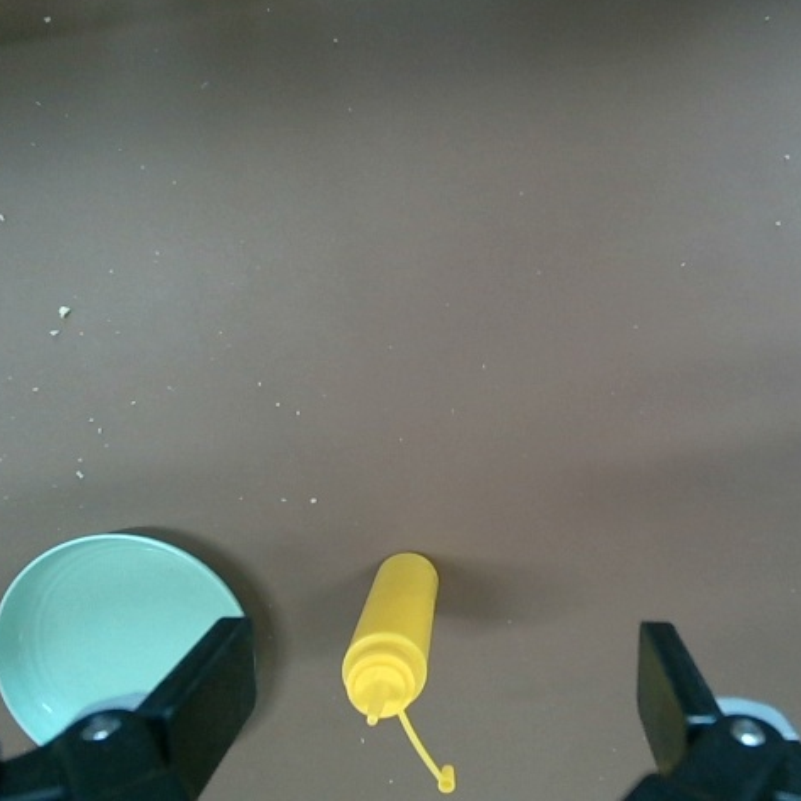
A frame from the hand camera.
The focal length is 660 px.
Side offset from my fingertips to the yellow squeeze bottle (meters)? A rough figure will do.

Left by 0.05m.

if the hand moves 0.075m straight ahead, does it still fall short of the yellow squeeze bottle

Yes.

